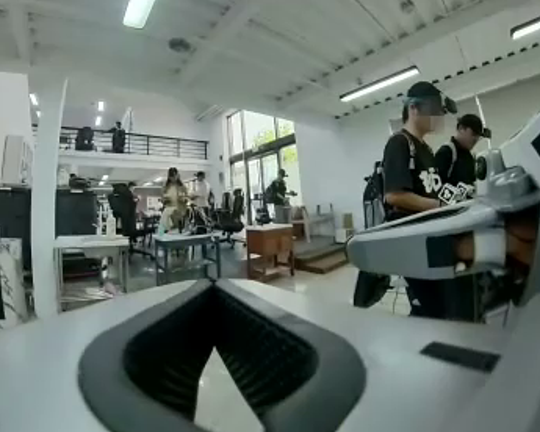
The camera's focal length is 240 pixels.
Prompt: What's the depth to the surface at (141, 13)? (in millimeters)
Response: roughly 1114 millimeters

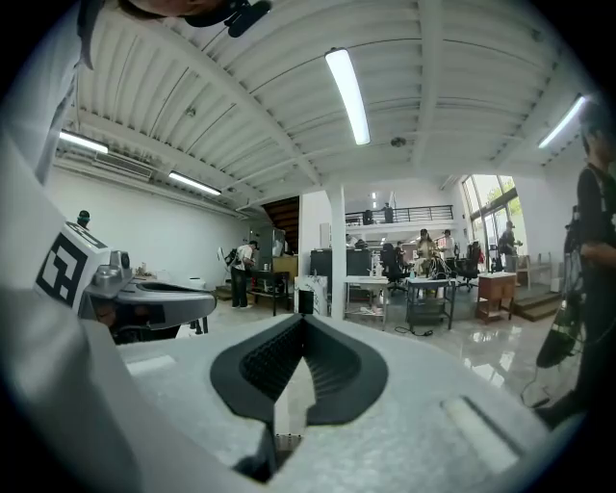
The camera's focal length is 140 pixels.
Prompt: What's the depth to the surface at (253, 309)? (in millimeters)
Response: roughly 2821 millimeters

